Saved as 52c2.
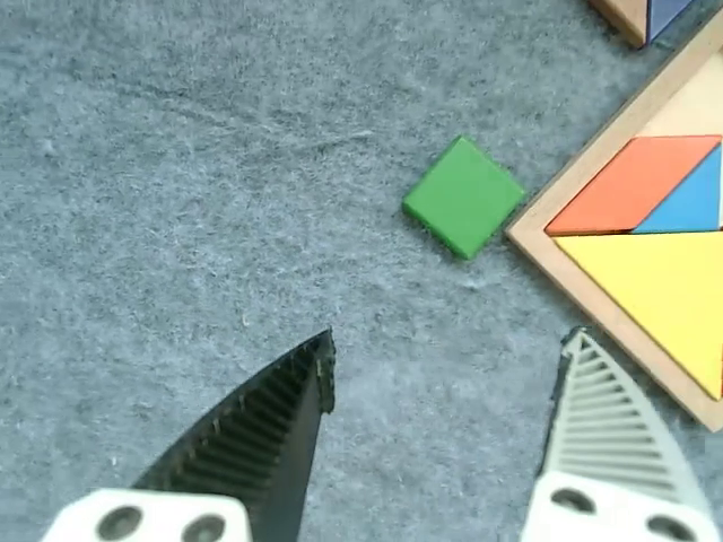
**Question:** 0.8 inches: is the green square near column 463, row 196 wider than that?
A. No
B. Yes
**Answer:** B.

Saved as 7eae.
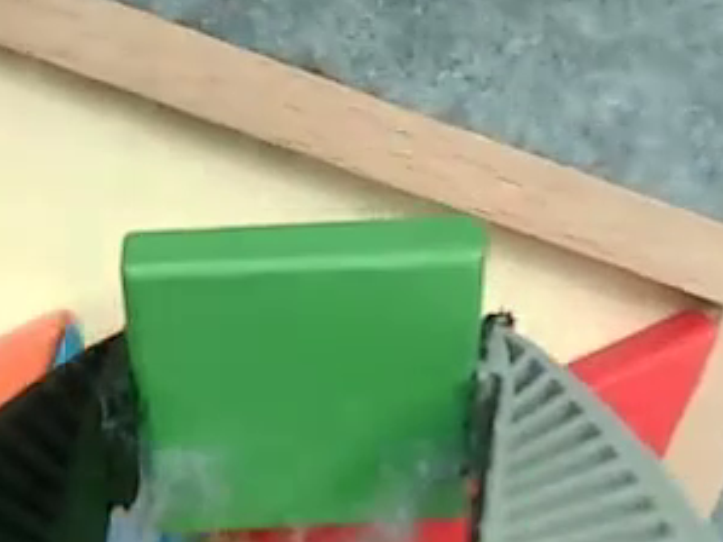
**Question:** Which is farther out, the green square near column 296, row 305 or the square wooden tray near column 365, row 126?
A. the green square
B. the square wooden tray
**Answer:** B.

